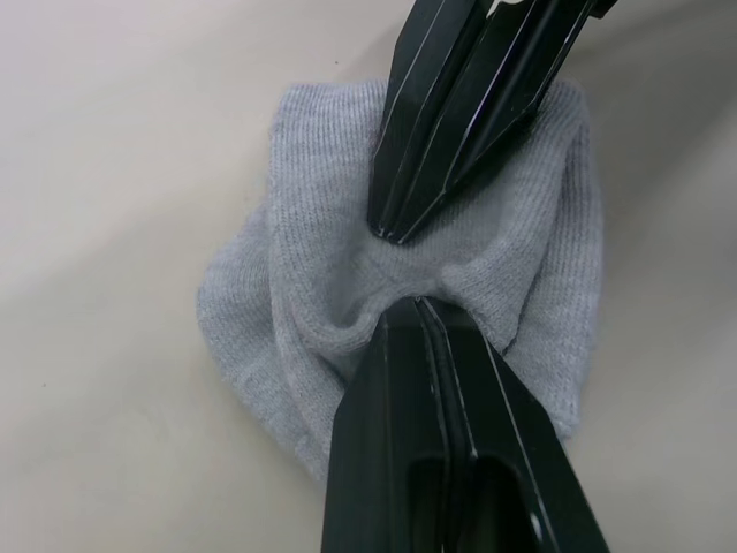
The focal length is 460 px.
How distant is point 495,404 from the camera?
0.202 feet

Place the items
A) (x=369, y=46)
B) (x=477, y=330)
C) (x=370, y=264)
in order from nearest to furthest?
(x=477, y=330), (x=370, y=264), (x=369, y=46)

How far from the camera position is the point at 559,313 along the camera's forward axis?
92 millimetres

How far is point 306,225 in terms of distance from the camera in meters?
0.10

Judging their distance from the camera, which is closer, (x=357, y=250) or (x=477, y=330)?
(x=477, y=330)

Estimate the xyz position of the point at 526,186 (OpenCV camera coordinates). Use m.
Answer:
(0.034, -0.019, 0.098)

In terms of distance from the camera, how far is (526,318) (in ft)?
0.31

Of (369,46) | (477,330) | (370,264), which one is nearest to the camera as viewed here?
(477,330)

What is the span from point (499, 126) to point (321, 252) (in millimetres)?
47

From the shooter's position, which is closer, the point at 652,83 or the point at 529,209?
the point at 529,209

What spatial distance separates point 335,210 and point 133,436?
3.07 inches

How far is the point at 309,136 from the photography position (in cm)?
11.0

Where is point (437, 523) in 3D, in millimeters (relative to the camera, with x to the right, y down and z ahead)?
(9, 32, 57)

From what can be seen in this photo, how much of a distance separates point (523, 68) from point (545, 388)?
0.07 meters

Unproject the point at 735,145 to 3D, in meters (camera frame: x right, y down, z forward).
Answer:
(0.098, -0.035, 0.120)

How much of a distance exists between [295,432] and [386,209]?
0.05m

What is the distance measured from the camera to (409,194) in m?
0.10

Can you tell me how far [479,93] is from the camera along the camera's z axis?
9.7cm

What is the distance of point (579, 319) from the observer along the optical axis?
0.09 metres

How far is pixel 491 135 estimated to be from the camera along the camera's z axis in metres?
0.10

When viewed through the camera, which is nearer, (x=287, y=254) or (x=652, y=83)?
(x=287, y=254)

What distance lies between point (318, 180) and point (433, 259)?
3.2 centimetres

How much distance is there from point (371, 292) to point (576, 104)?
0.212ft
